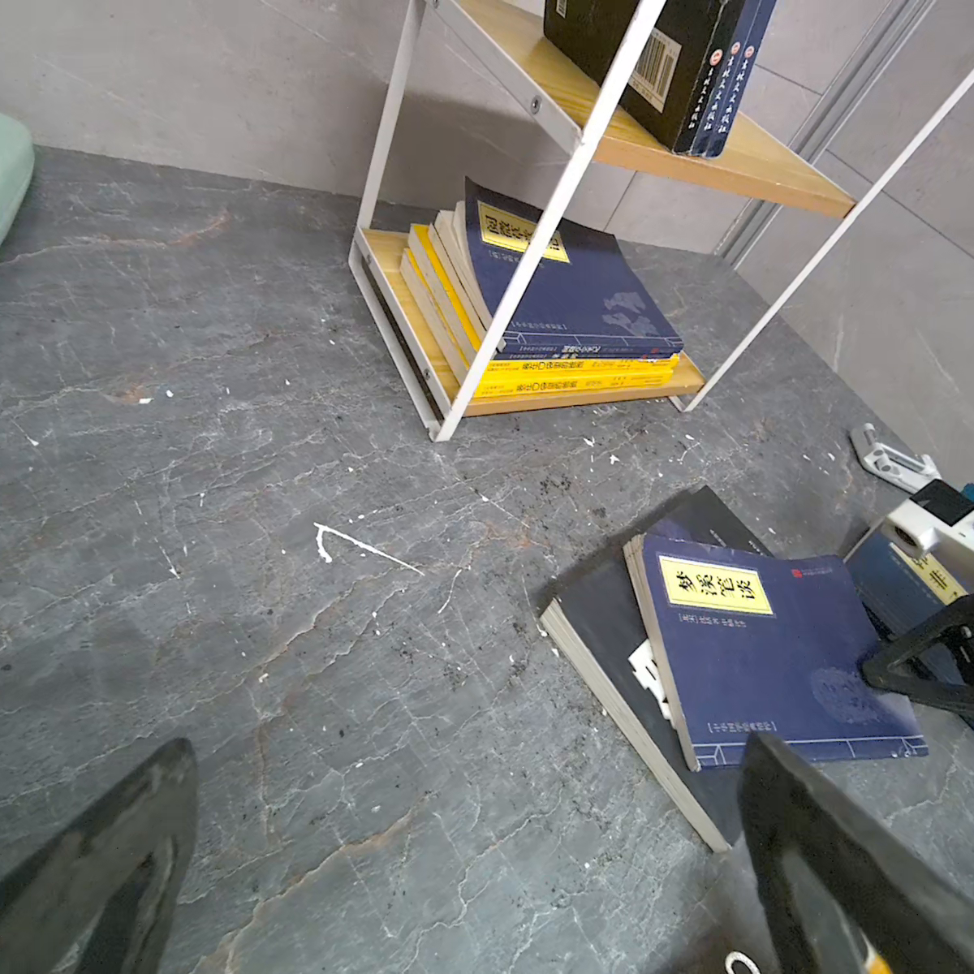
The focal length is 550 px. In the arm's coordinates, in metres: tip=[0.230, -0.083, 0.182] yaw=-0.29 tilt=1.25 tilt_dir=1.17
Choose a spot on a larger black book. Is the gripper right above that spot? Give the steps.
Larger black book: pixel (594, 623)
Where the gripper would land: (322, 916)
Error right in the picture ≈ 0.135 m
Error up in the picture ≈ 0.132 m
Picture right, in the arm's axes = (cos(yaw), sin(yaw)) = (cos(-0.29), sin(-0.29)) = (0.958, -0.286)
Picture up, in the arm's axes = (-sin(yaw), cos(yaw)) = (0.286, 0.958)
Move = error right × picture right + error up × picture up = 0.135 × (0.958, -0.286) + 0.132 × (0.286, 0.958) = (0.167, 0.088) m
New position = tip + move = (0.230, -0.083) + (0.167, 0.088) = (0.397, 0.005) m
Length of the move = √(0.167² + 0.088²) = 0.189 m
Lined up (within 0.02 m)? 0.189 ≥ 0.02, so no
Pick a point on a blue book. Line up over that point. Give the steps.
Blue book: pixel (761, 627)
Where the gripper would land: (322, 916)
Error right in the picture ≈ 0.263 m
Error up in the picture ≈ 0.148 m
Picture right, in the arm's axes = (cos(yaw), sin(yaw)) = (cos(-0.29), sin(-0.29)) = (0.958, -0.286)
Picture up, in the arm's axes = (-sin(yaw), cos(yaw)) = (0.286, 0.958)
Move = error right × picture right + error up × picture up = 0.263 × (0.958, -0.286) + 0.148 × (0.286, 0.958) = (0.294, 0.067) m
New position = tip + move = (0.230, -0.083) + (0.294, 0.067) = (0.524, -0.016) m
Length of the move = √(0.294² + 0.067²) = 0.302 m
Lined up before moving (within 0.02 m)? 0.302 ≥ 0.02, so no
